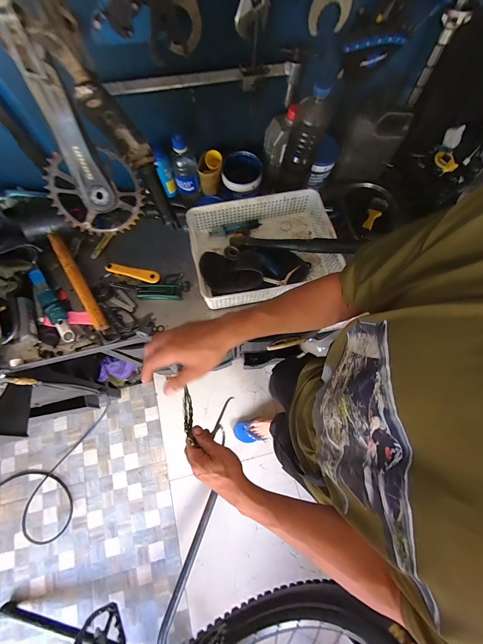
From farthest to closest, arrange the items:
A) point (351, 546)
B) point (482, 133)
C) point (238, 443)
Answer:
1. point (238, 443)
2. point (482, 133)
3. point (351, 546)

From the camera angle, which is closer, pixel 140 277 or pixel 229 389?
pixel 140 277

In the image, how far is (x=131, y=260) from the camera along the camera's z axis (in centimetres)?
66.6

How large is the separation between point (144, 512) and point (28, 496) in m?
0.54

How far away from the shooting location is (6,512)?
1.17 m

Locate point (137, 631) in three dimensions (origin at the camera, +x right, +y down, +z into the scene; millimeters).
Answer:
(-419, 1245, 1046)

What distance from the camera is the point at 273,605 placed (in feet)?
1.94

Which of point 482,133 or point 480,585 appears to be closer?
point 480,585

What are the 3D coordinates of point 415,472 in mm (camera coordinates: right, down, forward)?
(140, 121, 211)

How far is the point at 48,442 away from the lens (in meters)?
1.26

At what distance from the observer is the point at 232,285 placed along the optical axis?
0.59m

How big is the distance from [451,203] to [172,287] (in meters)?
0.72

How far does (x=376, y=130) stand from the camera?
0.60 meters

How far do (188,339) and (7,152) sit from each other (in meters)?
0.57

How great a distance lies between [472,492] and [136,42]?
0.71 m

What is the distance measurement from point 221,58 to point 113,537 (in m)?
1.68

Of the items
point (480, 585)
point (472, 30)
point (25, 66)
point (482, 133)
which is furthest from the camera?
point (482, 133)

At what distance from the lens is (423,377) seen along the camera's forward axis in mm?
206

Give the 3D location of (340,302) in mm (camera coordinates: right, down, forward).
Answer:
(152, -32, 404)

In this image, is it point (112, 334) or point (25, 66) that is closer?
point (25, 66)

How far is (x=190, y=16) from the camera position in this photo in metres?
0.42

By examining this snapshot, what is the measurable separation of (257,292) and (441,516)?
0.43 metres

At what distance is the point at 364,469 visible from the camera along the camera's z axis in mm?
278
